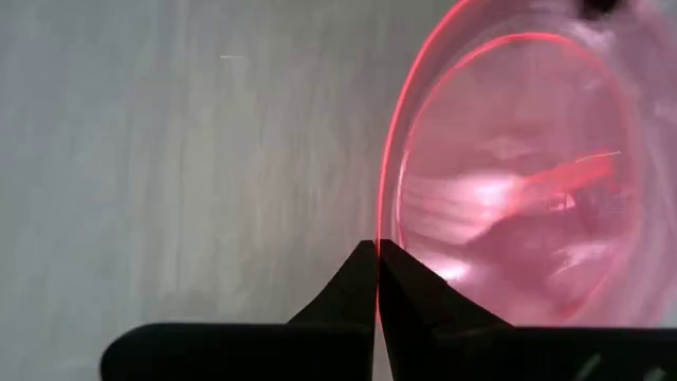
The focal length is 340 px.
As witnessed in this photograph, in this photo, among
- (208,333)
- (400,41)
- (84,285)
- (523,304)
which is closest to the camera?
(208,333)

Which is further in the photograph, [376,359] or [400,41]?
[400,41]

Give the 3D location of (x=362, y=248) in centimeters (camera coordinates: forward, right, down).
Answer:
(9.8, 0.6, 1.5)

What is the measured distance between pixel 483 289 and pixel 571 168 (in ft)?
0.238

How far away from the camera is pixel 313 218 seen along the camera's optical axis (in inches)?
5.56

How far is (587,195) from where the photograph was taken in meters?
0.162

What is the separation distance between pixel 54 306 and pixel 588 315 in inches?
8.51

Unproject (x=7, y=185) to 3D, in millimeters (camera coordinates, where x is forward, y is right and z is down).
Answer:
(123, -121, -3)

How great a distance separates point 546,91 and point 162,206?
0.584ft

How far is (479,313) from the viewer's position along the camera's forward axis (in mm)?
62

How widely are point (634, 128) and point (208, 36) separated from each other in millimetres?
215

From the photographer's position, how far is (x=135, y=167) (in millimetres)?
133

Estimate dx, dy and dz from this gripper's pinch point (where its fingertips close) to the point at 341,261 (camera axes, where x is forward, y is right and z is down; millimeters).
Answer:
(30, -10, 8)

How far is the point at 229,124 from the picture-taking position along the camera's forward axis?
0.144 metres

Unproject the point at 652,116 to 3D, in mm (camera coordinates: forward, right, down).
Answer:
(180, 165, -41)

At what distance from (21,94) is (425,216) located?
16.7 centimetres

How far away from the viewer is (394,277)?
7.9 cm

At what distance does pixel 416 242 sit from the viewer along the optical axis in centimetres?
14.2

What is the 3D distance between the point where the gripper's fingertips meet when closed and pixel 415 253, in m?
0.038

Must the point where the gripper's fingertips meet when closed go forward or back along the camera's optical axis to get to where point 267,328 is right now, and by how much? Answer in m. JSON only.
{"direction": "back", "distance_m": 0.075}

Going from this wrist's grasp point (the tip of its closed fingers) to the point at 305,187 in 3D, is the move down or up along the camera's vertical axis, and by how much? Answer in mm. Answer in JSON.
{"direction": "up", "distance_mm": 22}

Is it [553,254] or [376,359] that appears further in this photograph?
[553,254]

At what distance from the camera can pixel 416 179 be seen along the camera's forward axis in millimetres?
147

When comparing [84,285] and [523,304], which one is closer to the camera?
[84,285]

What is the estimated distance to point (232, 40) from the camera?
0.500ft

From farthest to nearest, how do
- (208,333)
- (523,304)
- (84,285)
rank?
1. (523,304)
2. (84,285)
3. (208,333)

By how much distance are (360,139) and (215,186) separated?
0.212 feet
